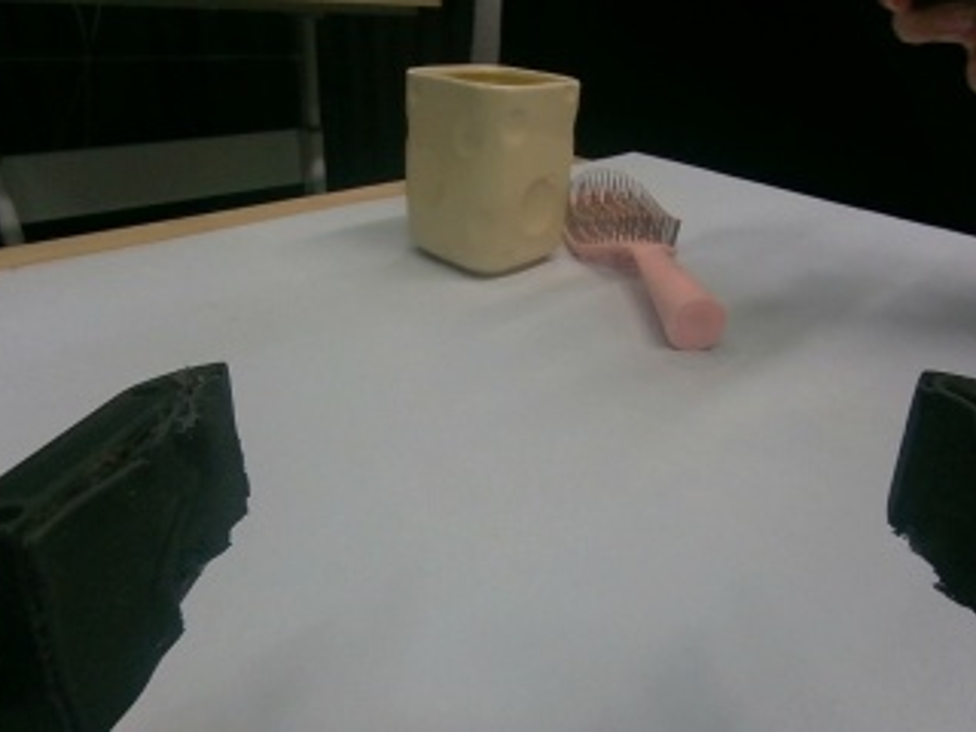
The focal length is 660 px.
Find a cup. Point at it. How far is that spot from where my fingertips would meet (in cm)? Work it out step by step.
Where the fingertips would meet: pixel (559, 410), depth ≈ 11.4 cm
Cup: pixel (492, 166), depth ≈ 36.4 cm
Forward = object depth - fingertip depth = 36.4 - 11.4 = 25.0 cm
Right of the fingertips ≈ -1.5 cm
Down from the fingertips ≈ -11.8 cm
Total distance = √(forward² + right² + down²) = √(25.0² + (-1.5)² + (-11.8)²) = 27.7 cm
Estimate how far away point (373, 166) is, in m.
2.362
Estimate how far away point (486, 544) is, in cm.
21.3
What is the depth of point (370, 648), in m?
0.177
